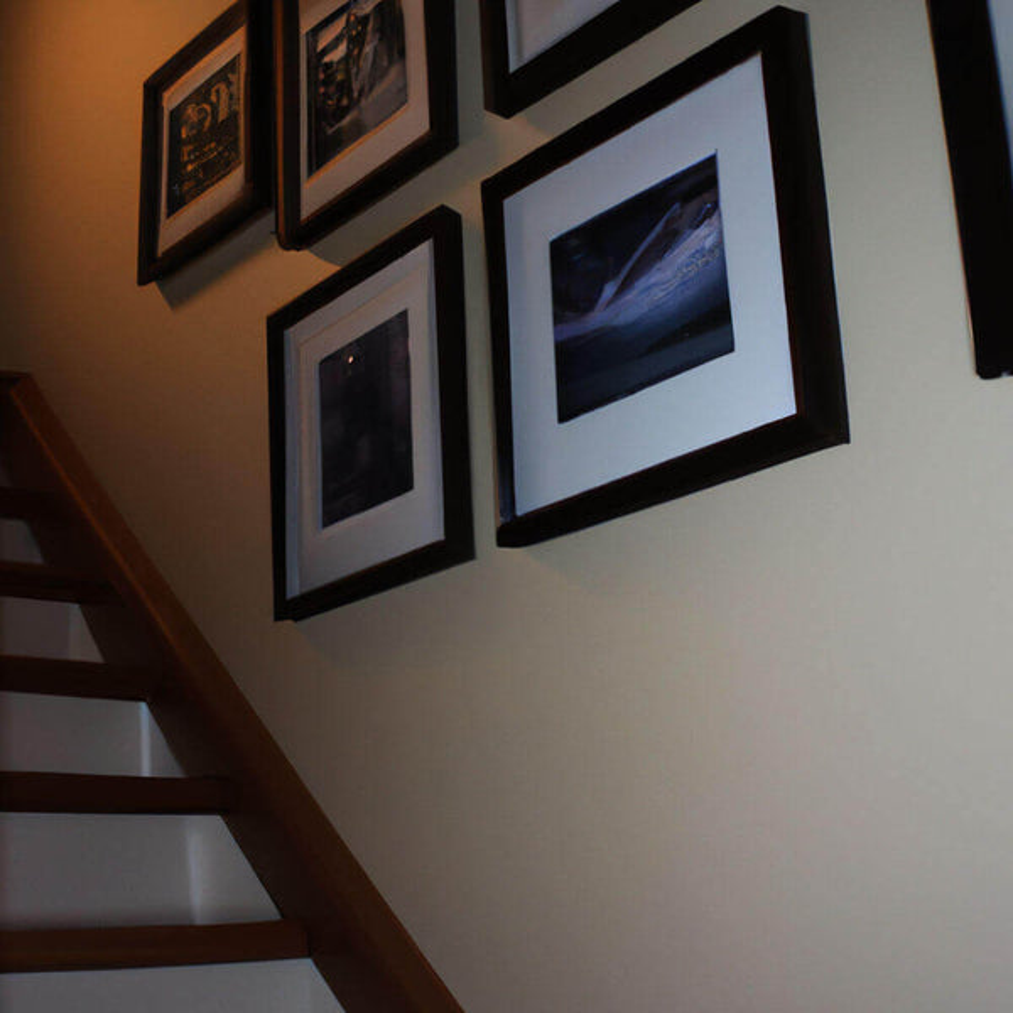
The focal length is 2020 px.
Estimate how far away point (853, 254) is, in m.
2.340
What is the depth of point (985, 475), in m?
2.181
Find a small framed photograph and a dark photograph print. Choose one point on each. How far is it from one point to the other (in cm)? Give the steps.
Small framed photograph: at (372, 424), depth ≈ 301.1 cm
Dark photograph print: at (640, 291), depth ≈ 256.5 cm
Gap in the image plane ≈ 40.0 cm
Depth gap = 301.1 − 256.5 = 44.6 cm
Total distance = √(gap in the image plane² + depth gap²) = √(40.0² + 44.6²) = 59.9 cm
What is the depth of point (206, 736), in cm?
331.2
